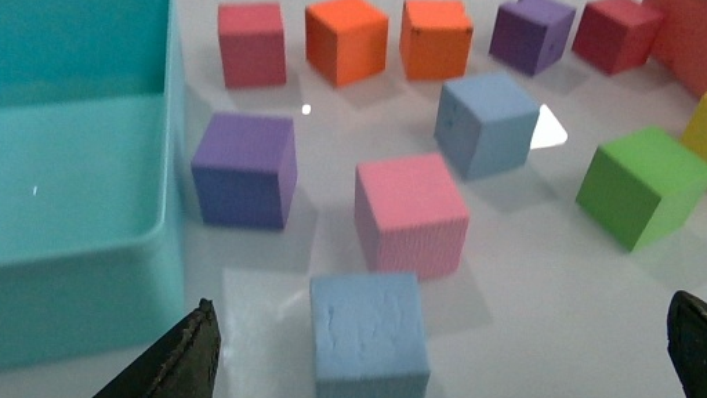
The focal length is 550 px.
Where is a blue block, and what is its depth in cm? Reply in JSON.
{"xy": [486, 123], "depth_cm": 41.2}
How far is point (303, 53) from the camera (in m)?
0.58
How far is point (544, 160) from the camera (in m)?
0.48
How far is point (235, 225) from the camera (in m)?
0.40
